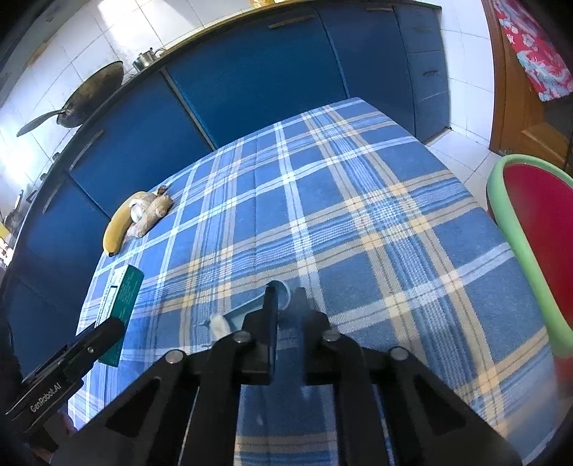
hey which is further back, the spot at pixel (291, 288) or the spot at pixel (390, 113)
The spot at pixel (390, 113).

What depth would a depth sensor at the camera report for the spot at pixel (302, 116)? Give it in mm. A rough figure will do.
320 mm.

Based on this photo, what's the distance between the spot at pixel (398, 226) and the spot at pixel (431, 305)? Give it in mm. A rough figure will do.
61 mm.

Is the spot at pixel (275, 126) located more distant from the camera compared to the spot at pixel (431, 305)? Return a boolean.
True

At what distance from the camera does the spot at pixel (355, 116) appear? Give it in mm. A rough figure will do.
261 mm.

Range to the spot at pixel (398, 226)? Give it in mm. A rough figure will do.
141 mm.

